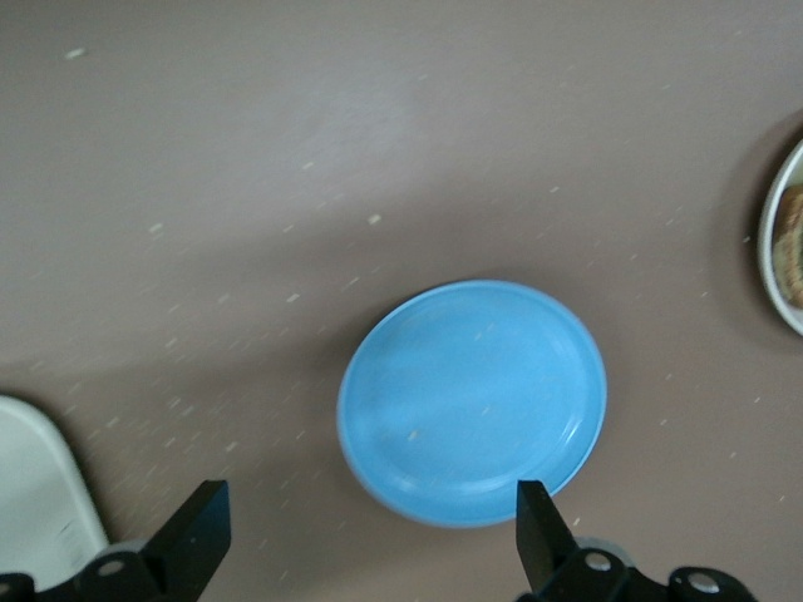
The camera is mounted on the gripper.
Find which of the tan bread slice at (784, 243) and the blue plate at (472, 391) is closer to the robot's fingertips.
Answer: blue plate
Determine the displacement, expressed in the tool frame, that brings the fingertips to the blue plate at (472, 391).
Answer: right by 6.1 cm, then down by 2.2 cm, then forward by 21.0 cm
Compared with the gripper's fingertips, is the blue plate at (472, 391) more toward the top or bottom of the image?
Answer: top
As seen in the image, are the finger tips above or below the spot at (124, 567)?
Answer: above
